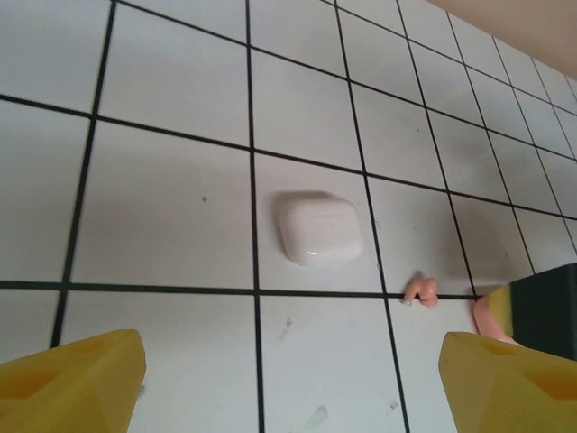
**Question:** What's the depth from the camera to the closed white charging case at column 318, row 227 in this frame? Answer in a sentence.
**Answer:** That's 232 millimetres.

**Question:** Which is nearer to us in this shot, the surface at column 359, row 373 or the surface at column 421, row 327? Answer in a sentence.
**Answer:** That's the surface at column 359, row 373.

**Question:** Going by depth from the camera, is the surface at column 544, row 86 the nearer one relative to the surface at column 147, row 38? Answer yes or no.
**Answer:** no

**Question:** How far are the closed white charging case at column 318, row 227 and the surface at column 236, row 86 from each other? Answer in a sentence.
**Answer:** It comes to 126 millimetres.

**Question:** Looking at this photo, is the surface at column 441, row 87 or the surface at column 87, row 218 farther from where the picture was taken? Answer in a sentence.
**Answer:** My answer is the surface at column 441, row 87.

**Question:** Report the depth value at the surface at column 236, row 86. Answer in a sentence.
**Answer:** It's roughly 267 millimetres from the lens.

